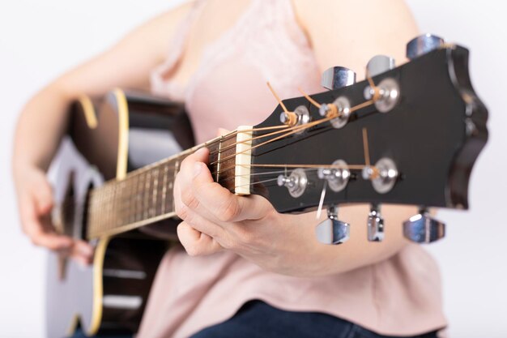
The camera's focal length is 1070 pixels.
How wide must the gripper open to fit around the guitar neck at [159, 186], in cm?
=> ~4.8 centimeters
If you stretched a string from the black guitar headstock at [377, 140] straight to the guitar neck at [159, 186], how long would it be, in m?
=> ~0.272 meters
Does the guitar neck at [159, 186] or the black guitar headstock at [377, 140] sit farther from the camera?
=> The guitar neck
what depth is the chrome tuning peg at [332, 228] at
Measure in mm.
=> ~673 millimeters
